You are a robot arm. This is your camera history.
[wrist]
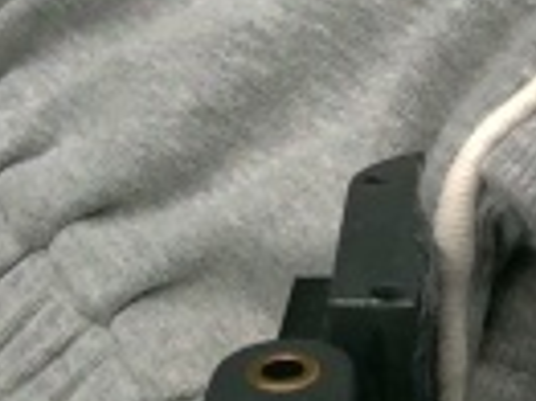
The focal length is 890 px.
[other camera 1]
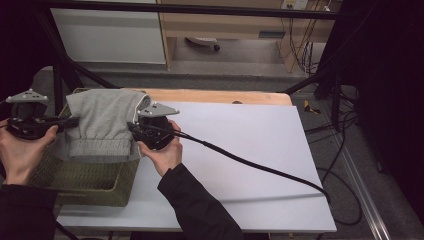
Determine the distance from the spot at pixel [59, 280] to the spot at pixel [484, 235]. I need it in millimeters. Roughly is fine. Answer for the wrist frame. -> 94
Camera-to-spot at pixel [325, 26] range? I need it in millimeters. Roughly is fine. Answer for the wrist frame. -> 125
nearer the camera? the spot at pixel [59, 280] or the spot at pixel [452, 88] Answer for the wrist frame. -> spot at pixel [452, 88]
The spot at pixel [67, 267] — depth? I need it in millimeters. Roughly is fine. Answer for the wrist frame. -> 159
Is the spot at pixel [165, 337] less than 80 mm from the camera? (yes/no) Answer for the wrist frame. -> no
